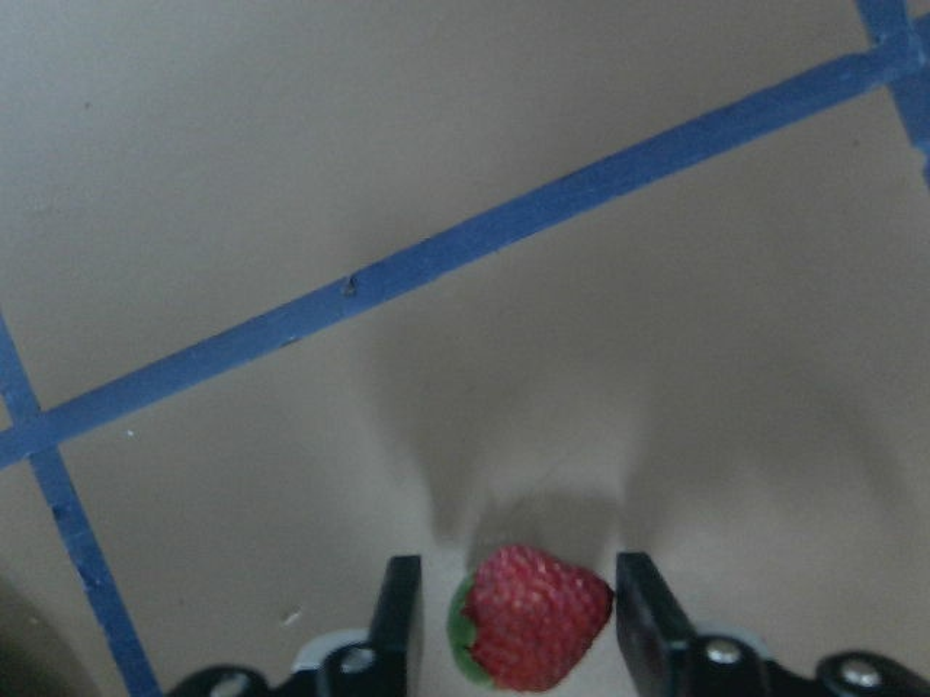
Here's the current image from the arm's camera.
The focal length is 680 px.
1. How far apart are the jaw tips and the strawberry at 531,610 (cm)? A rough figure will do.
Approximately 1 cm.
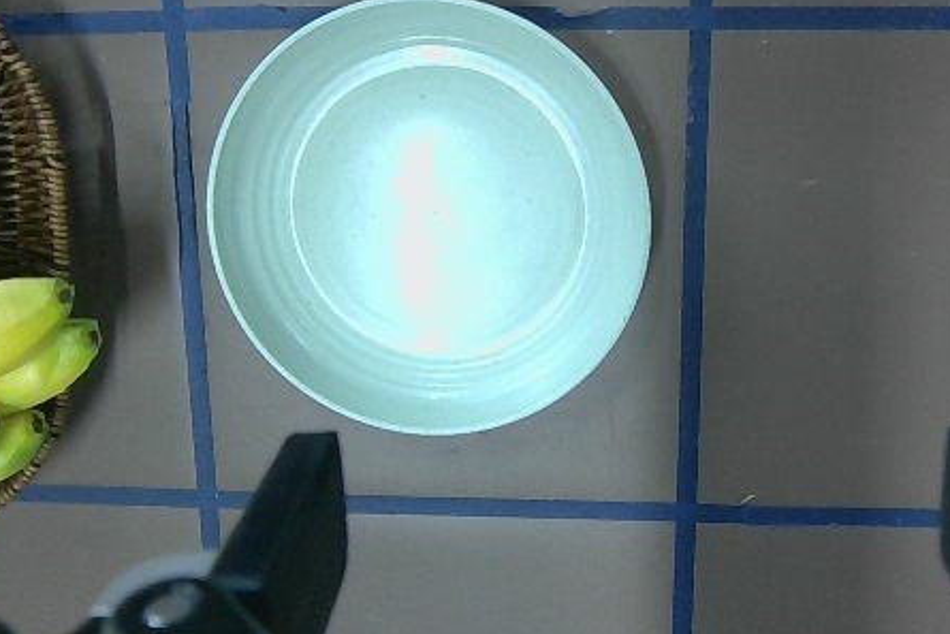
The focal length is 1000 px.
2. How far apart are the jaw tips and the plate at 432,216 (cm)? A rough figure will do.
Approximately 31 cm.
